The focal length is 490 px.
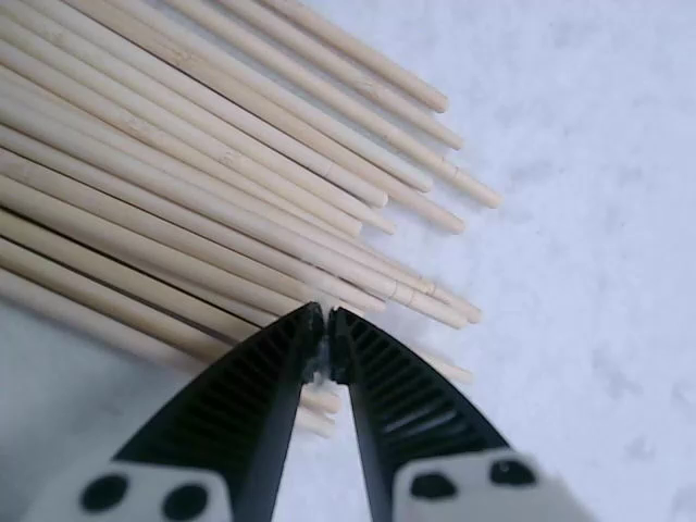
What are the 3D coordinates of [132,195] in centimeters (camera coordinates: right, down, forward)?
(-6.3, -1.8, 13.7)

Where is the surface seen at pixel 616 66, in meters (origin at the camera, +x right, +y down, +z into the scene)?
(0.109, -0.082, 0.207)

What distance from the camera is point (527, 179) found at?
19.2 cm

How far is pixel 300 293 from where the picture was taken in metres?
0.151

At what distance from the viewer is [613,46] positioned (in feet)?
0.682

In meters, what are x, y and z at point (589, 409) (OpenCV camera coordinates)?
(0.092, 0.059, 0.195)

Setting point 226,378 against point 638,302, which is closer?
point 226,378

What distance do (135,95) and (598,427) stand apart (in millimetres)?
203

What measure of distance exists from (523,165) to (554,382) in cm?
8.5

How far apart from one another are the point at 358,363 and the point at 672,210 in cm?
17.9

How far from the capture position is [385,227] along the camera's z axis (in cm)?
16.7

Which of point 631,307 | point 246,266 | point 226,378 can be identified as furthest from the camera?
point 631,307

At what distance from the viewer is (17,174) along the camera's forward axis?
12.8 cm

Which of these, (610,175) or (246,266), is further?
(610,175)

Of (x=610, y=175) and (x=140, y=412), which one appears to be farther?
(x=610, y=175)

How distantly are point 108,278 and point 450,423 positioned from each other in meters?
0.099

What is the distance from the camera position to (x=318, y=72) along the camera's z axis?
0.536 feet

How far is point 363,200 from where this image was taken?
0.166 metres

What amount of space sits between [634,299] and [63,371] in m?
0.207

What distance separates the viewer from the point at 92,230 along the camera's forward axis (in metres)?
0.132

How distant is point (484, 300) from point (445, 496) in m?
0.113

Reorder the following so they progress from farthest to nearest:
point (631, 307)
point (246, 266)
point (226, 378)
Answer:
point (631, 307) → point (246, 266) → point (226, 378)

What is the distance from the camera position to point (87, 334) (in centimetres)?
13.4
